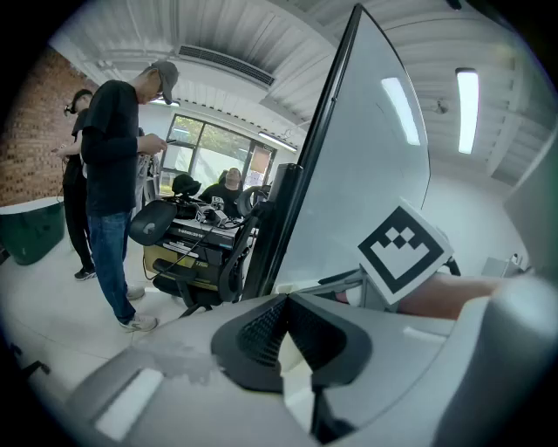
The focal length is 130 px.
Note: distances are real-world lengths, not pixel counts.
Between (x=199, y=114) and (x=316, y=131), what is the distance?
432.7 centimetres

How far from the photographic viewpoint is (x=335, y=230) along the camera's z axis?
0.217 m

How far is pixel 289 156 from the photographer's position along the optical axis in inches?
149.98

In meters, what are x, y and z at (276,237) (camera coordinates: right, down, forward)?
(-0.004, 0.016, 0.153)

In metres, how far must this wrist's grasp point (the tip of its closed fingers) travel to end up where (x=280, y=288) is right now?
0.100

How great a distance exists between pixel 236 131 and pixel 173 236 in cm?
376.0

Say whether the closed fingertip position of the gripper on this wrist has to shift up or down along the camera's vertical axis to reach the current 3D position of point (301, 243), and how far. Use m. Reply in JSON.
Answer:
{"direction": "up", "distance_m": 0.026}

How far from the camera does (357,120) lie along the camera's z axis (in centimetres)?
15.2

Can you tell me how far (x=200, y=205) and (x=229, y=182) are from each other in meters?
0.843

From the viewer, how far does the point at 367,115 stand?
15.8cm

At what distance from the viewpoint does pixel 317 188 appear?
165mm

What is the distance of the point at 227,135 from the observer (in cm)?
310.7

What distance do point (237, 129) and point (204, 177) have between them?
1.636 metres

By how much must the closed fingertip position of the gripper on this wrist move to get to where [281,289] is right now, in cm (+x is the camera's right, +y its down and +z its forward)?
(-0.7, 5.0, 8.6)

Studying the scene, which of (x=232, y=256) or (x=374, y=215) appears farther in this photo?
(x=232, y=256)

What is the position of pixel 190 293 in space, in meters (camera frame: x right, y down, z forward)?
(-0.534, 0.414, 0.638)

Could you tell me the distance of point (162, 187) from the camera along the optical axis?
8.943 ft

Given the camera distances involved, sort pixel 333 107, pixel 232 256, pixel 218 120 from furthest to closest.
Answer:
pixel 218 120, pixel 232 256, pixel 333 107

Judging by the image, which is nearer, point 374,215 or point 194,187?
point 374,215

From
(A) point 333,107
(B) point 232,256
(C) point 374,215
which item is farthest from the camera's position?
(B) point 232,256

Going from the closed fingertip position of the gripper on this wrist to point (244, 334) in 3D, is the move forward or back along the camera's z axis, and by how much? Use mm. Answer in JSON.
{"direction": "back", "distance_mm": 57}

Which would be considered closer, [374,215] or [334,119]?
[334,119]

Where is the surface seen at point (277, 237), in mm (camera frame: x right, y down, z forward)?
(-3, 15, 153)

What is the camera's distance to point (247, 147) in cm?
339.7

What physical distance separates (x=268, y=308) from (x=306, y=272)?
158 mm

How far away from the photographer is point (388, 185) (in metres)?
0.240

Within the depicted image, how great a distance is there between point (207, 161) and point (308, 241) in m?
3.936
